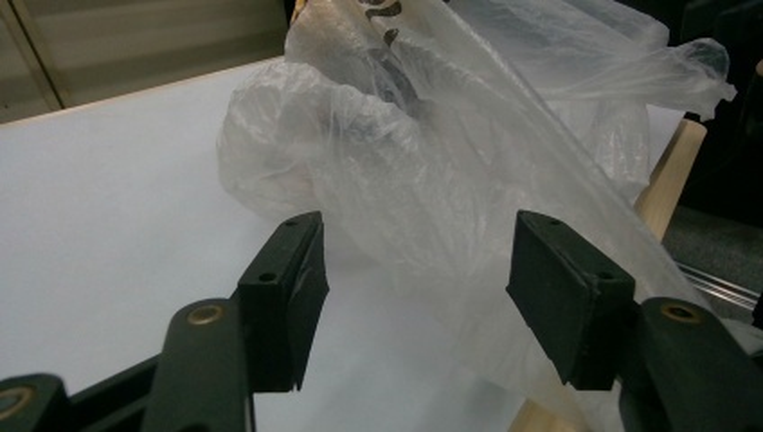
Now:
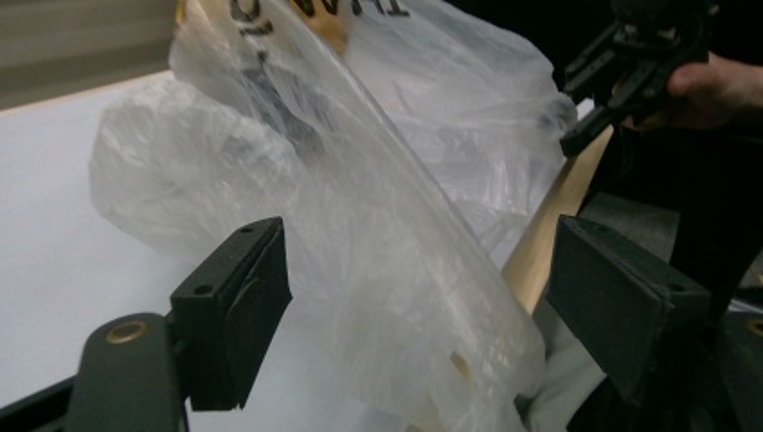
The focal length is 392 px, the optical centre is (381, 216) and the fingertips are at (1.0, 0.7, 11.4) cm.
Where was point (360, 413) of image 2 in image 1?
[470, 384]
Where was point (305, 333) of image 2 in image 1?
[424, 308]
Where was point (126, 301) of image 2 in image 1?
[236, 272]
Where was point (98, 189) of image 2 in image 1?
[225, 166]
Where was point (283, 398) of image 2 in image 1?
[391, 371]
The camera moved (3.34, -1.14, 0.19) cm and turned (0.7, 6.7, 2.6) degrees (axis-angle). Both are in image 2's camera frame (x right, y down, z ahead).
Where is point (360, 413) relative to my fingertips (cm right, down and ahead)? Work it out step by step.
In image 1: (470, 384)
Lens distortion: small
With the camera's turn undone = (470, 384) rotated by (-0.7, -6.7, -2.6) degrees = (431, 383)
Shift in x = 431 − 360 = 71 px
Pixels from centre = 431 − 381 = 50 px
Depth = (focal length × move right − pixels from centre × move ahead) ÷ shift = (392 × 3.34 − 50 × 0.19) ÷ 71 = (1309.28 − 9.5) ÷ 71 = 1299.78 ÷ 71 = 18.3 cm
Right of the camera = (x − centre x) × depth ÷ focal length = (360 − 381) × 18.3 ÷ 392 = -1.0 cm
Down from the camera = (y − centre y) × depth ÷ focal length = (413 − 216) × 18.3 ÷ 392 = 9.2 cm
From the fingertips = (right, down, depth) − fingertips = (-1.0, 9.2, 18.3) − (1.0, 0.7, 11.4) = (-2.0, 8.5, 6.9) cm
If I closed now, would that point be between the fingertips? no
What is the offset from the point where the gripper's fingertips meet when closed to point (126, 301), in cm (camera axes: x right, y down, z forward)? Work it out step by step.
In image 1: (236, 272)
Lens distortion: small
With the camera's turn undone = (236, 272) rotated by (-0.7, -6.7, -2.6) degrees = (184, 288)
Shift in x = 184 − 126 = 58 px
Pixels from centre = 184 − 381 = -197 px
Depth = (focal length × move right − pixels from centre × move ahead) ÷ shift = (392 × 3.34 − (-197) × 0.19) ÷ 58 = (1309.28 − (-37.43)) ÷ 58 = 1346.71 ÷ 58 = 23.2 cm
Right of the camera ≈ -15.2 cm
Down from the camera ≈ 5.1 cm
From the fingertips = (right, down, depth) − fingertips = (-15.2, 5.1, 23.2) − (1.0, 0.7, 11.4) = (-16.2, 4.4, 11.8) cm
If I closed now, would that point be between the fingertips? no
